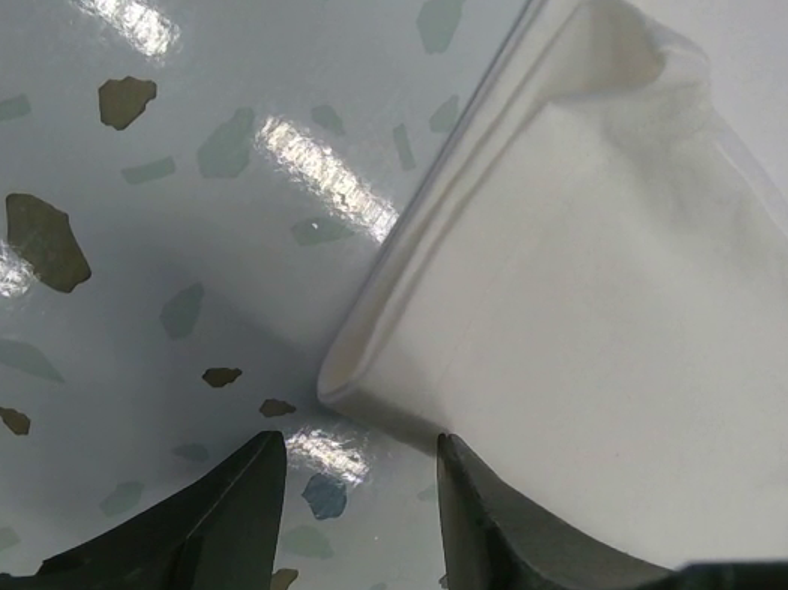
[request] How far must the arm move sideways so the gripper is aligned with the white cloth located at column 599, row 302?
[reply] The side-to-side move that centers the gripper on the white cloth located at column 599, row 302 is 2.8 in to the right.
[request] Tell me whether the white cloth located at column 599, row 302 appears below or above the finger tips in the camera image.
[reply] In the camera image, the white cloth located at column 599, row 302 is above the finger tips.
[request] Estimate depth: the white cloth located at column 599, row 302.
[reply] The white cloth located at column 599, row 302 is at a depth of 6.8 in.
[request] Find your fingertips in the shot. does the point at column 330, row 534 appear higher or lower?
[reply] The point at column 330, row 534 is lower in the shot.
